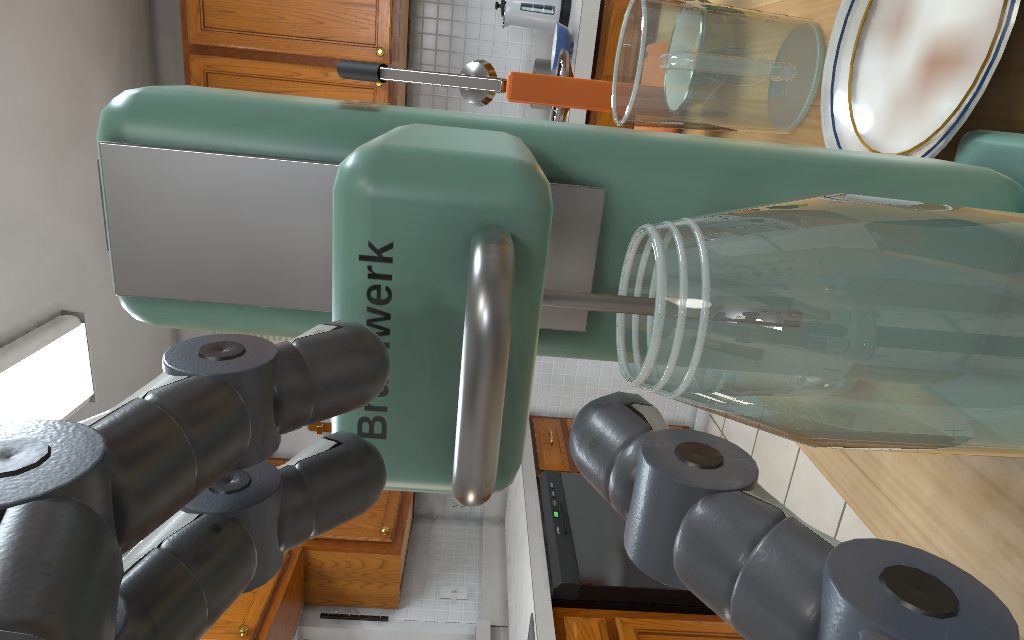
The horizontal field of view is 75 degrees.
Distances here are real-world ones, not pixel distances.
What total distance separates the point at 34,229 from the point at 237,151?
2055mm

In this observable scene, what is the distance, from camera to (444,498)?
315.1cm

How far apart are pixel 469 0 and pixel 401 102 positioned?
44.8 cm

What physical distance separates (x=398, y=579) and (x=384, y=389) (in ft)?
8.633

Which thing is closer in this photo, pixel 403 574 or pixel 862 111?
pixel 862 111

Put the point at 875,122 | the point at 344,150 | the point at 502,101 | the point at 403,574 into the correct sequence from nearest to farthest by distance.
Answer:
the point at 344,150 → the point at 875,122 → the point at 502,101 → the point at 403,574

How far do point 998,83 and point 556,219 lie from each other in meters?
0.243

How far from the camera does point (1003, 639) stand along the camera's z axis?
72 mm

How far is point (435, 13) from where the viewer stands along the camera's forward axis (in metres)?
2.440

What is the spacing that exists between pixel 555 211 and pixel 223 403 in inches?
7.27

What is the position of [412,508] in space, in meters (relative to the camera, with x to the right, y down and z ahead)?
(-0.472, 0.894, 3.145)

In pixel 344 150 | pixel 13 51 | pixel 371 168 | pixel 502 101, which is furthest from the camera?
pixel 502 101

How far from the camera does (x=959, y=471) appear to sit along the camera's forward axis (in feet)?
1.084

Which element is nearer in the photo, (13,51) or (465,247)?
(465,247)

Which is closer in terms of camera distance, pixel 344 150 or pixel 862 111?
pixel 344 150

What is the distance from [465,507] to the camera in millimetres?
3165

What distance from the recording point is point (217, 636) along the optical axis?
2.055 metres

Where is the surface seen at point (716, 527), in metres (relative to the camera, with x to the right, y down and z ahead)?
(0.028, 0.029, 0.092)

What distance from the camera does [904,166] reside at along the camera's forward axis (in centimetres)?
27.2

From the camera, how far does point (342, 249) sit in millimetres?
160

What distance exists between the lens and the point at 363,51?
2.161 metres

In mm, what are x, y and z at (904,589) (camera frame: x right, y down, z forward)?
(46, 31, 77)
